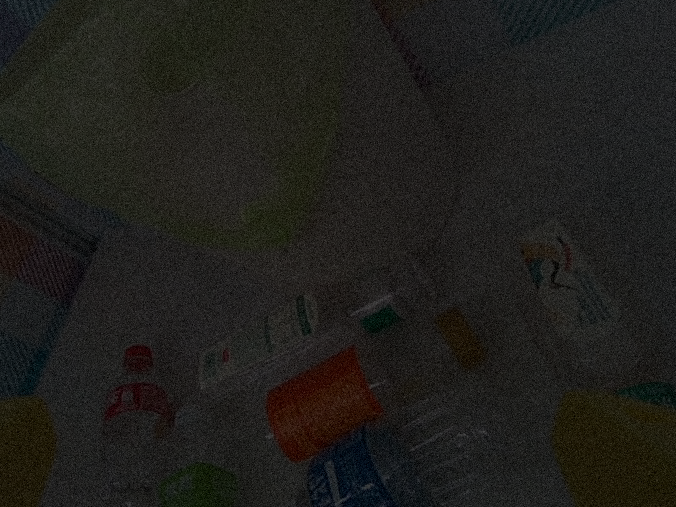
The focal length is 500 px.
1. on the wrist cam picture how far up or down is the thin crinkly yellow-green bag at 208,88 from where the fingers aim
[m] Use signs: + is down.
-0.024
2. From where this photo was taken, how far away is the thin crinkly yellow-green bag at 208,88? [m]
0.260
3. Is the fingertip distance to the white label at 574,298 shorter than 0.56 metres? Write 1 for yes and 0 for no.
1
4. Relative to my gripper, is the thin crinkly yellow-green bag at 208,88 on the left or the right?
left
